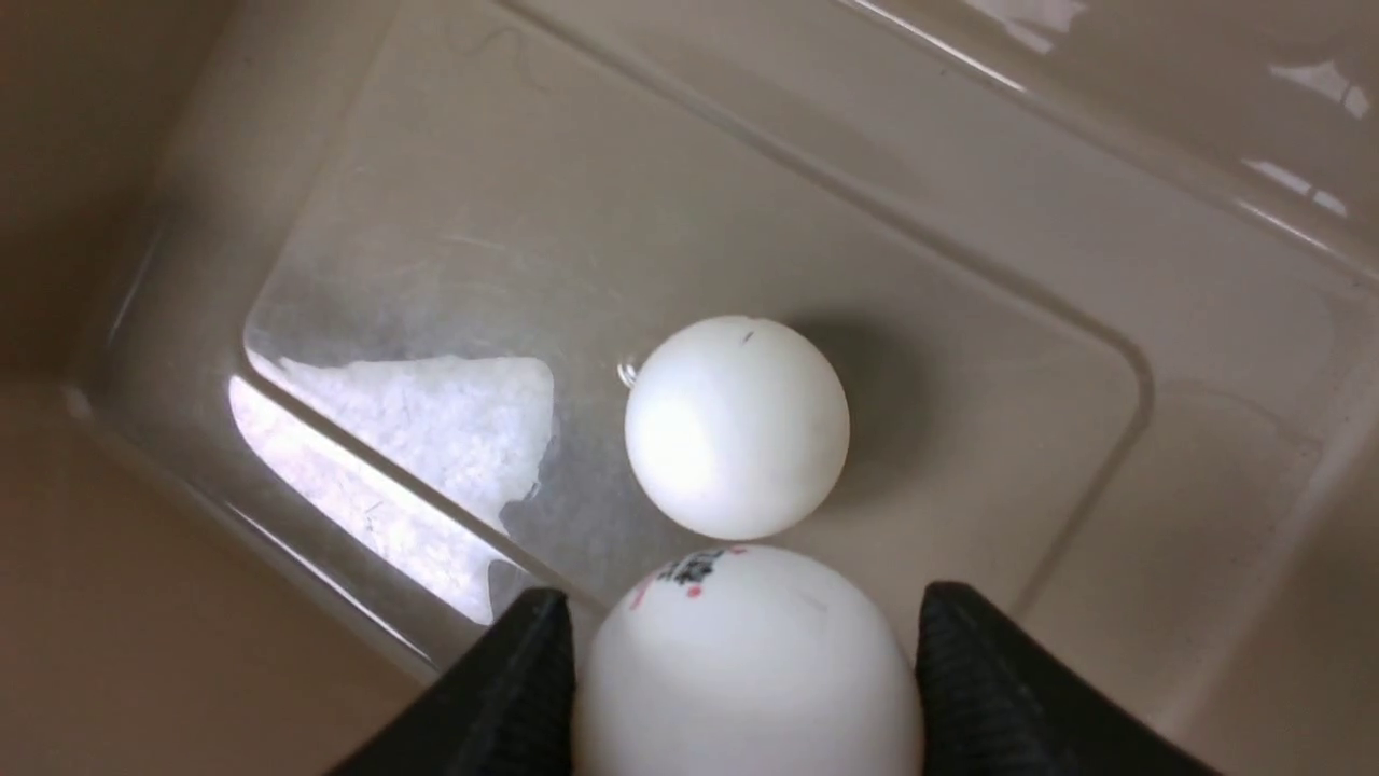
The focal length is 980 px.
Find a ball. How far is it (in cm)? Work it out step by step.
Position in the image: (739, 427)
Opposite edges: (627, 406), (846, 450)
Size in pixels = sqrt((846 - 627)**2 + (450 - 406)**2) = 223 px
Real size ~ 3.9 cm
Distance = focal length * real size / size in pixels = 980 * 3.9 / 223 = 17.1 cm
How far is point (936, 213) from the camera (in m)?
0.189
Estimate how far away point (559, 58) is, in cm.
20.6
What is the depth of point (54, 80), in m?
0.193
